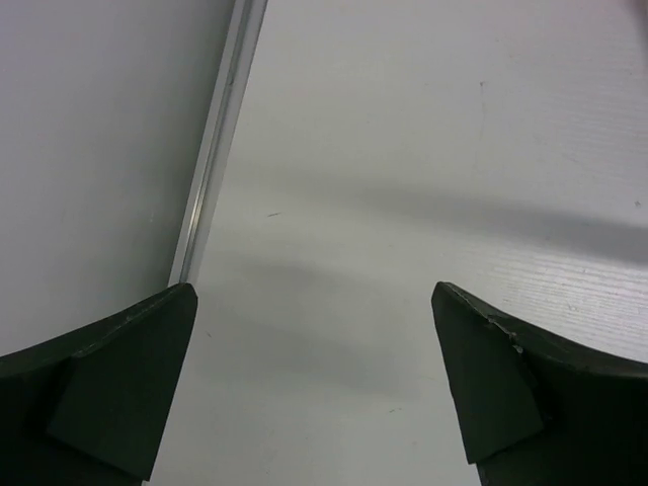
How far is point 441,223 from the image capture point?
26.7 cm

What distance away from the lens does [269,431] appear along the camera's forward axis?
0.283 m

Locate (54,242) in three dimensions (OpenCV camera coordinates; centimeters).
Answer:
(-21.1, -0.5, 30.3)

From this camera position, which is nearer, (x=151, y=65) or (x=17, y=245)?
(x=17, y=245)

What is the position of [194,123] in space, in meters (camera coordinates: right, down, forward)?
(-0.134, -0.127, 0.400)

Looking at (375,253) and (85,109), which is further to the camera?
(85,109)

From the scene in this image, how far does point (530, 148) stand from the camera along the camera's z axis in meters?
0.257

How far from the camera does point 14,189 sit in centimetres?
26.8

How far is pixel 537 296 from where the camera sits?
24.7cm

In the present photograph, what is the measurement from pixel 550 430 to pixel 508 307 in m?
0.195

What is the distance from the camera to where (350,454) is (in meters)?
0.267

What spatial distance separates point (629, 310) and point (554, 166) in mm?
98

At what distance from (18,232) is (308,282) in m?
0.208

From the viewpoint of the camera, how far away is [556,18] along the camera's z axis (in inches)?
10.27

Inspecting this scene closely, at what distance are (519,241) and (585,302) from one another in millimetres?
53

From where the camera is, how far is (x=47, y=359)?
8.0cm

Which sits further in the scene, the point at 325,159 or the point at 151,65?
the point at 151,65
